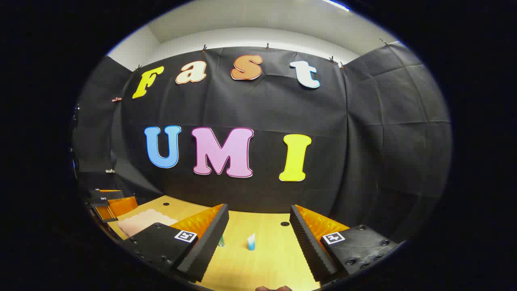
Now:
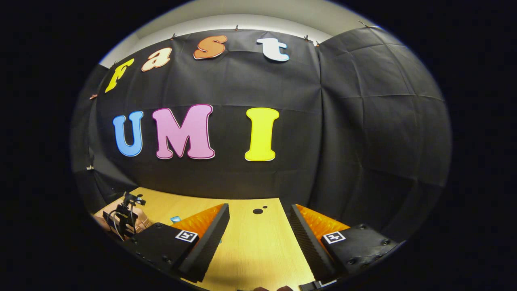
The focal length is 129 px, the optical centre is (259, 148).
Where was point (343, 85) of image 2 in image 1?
[366, 112]
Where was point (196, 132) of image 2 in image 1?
[236, 153]
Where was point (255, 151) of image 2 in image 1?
[288, 172]
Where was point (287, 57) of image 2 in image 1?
[318, 83]
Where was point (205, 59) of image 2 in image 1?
[243, 80]
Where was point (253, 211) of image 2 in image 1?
[281, 223]
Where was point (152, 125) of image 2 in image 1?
[191, 141]
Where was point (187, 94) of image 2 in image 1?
[227, 116]
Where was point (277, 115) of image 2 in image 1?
[309, 142]
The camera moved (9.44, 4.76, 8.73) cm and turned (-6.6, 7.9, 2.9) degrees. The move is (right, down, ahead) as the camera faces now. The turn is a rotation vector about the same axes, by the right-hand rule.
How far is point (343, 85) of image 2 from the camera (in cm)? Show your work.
In image 1: (366, 112)
Lens distortion: too large to triangulate
Depth ≈ 52.3 cm
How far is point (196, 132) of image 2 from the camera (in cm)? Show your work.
In image 1: (236, 153)
Lens distortion: too large to triangulate
Depth ≈ 59.5 cm
